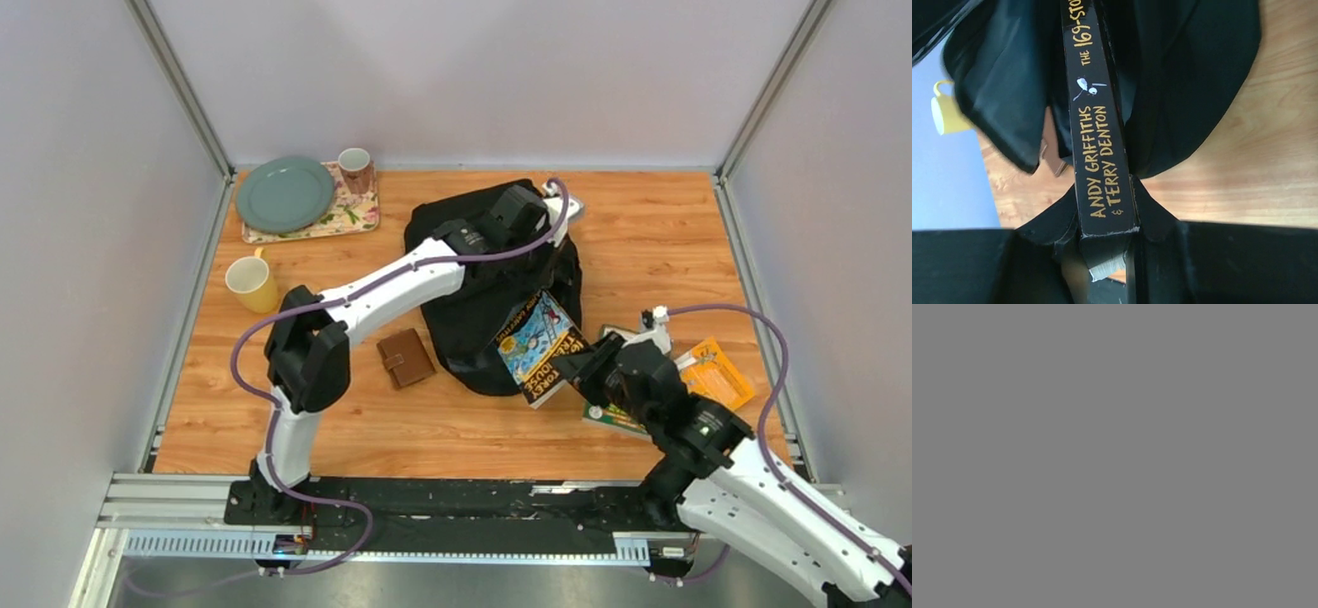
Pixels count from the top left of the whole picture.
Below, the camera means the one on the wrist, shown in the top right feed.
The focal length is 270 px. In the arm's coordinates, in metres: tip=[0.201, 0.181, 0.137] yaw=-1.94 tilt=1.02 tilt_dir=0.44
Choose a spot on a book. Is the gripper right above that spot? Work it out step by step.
Book: at (1092, 114)
Going straight down, the gripper lands at: (1214, 147)
Error right in the image ≈ 0.034 m, after correcting for the viewing angle (in raw pixels, the point is left of the landing spot)
Error up in the image ≈ 0.043 m
Image right, in the arm's axes = (cos(yaw), sin(yaw)) = (cos(-1.94), sin(-1.94)) = (-0.361, -0.933)
Image up, in the arm's axes = (-sin(yaw), cos(yaw)) = (0.933, -0.361)
Move = error right · image right + error up · image up = 0.034 · (-0.361, -0.933) + 0.043 · (0.933, -0.361) = (0.028, -0.047) m
New position = tip + move = (0.201, 0.181) + (0.028, -0.047) = (0.229, 0.134) m
Distance to move = √(0.028² + (-0.047)²) = 0.055 m
Lined up (within 0.02 m)? 0.055 ≥ 0.02, so no
